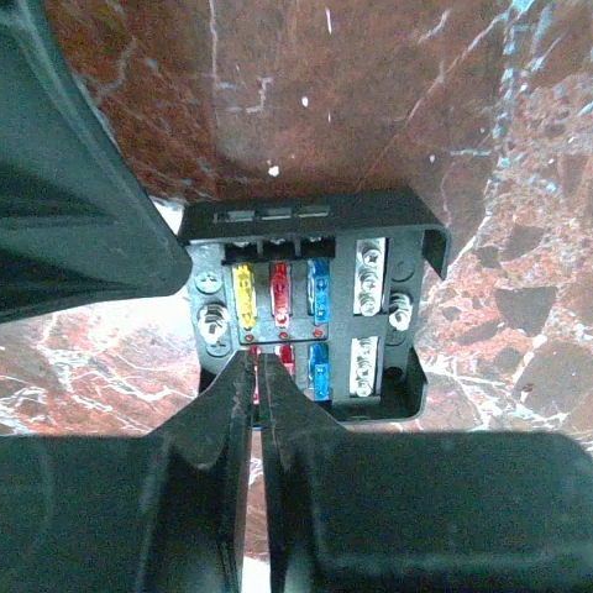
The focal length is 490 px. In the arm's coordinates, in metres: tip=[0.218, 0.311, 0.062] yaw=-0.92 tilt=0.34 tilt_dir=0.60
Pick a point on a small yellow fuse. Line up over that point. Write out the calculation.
Small yellow fuse: at (243, 274)
Spot straight below the gripper: (241, 318)
Error right in the picture: about 0.001 m
Error up in the picture: about 0.018 m
Picture right, in the arm's axes = (cos(yaw), sin(yaw)) = (cos(-0.92), sin(-0.92)) = (0.606, -0.796)
Picture up, in the arm's axes = (-sin(yaw), cos(yaw)) = (0.796, 0.606)
Move = error right * picture right + error up * picture up = 0.001 * (0.606, -0.796) + 0.018 * (0.796, 0.606) = (0.015, 0.010) m
Goal = tip + move = (0.218, 0.311) + (0.015, 0.010) = (0.233, 0.321) m
Distance to move = sqrt(0.015^2 + 0.010^2) = 0.018 m
Already lined up (within 0.02 m)? 0.018 < 0.02, so yes
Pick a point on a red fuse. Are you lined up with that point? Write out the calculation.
Red fuse: at (282, 283)
Spot straight below the gripper: (241, 318)
Error right in the picture: about 0.014 m
Error up in the picture: about 0.015 m
Picture right, in the arm's axes = (cos(yaw), sin(yaw)) = (cos(-0.92), sin(-0.92)) = (0.606, -0.796)
Picture up, in the arm's axes = (-sin(yaw), cos(yaw)) = (0.796, 0.606)
Move = error right * picture right + error up * picture up = 0.014 * (0.606, -0.796) + 0.015 * (0.796, 0.606) = (0.020, -0.002) m
Goal = tip + move = (0.218, 0.311) + (0.020, -0.002) = (0.238, 0.309) m
Distance to move = sqrt(0.020^2 + (-0.002)^2) = 0.02010 m
Lined up (within 0.02 m)? 0.02010 >= 0.02, so no
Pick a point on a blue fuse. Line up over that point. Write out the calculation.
Blue fuse: at (318, 268)
Spot straight below the gripper: (241, 318)
Error right in the picture: about 0.025 m
Error up in the picture: about 0.018 m
Picture right, in the arm's axes = (cos(yaw), sin(yaw)) = (cos(-0.92), sin(-0.92)) = (0.606, -0.796)
Picture up, in the arm's axes = (-sin(yaw), cos(yaw)) = (0.796, 0.606)
Move = error right * picture right + error up * picture up = 0.025 * (0.606, -0.796) + 0.018 * (0.796, 0.606) = (0.029, -0.009) m
Goal = tip + move = (0.218, 0.311) + (0.029, -0.009) = (0.247, 0.302) m
Distance to move = sqrt(0.029^2 + (-0.009)^2) = 0.030 m
Already lined up (within 0.02 m)? 0.030 >= 0.02, so no
